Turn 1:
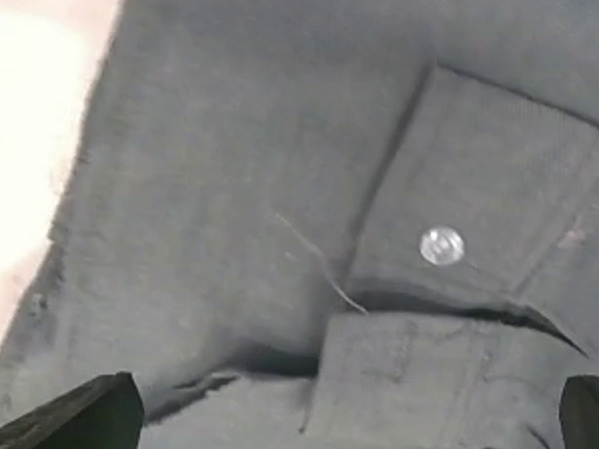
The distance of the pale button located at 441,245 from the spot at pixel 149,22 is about 0.10 m.
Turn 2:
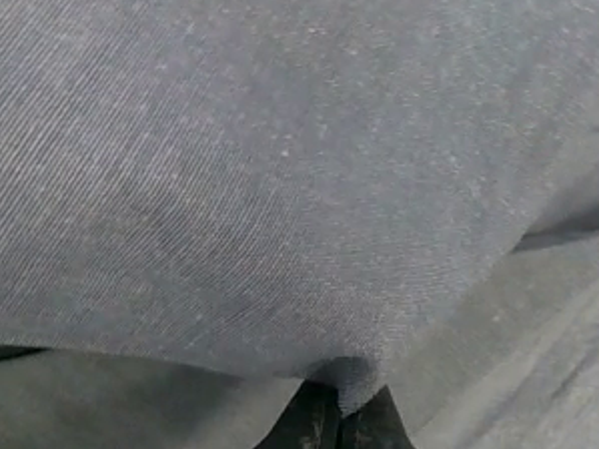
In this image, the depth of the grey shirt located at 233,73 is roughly 0.11 m.
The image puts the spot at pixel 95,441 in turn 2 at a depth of 0.14 m.
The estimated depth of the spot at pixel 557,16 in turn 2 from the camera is 0.14 m.
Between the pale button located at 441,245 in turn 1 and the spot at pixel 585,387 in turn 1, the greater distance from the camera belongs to the pale button located at 441,245 in turn 1.
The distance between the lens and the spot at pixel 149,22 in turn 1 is 0.21 m.
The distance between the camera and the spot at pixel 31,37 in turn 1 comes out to 0.22 m.
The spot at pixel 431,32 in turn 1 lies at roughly 0.19 m from the camera.
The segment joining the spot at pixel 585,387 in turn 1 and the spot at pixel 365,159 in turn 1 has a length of 0.10 m.
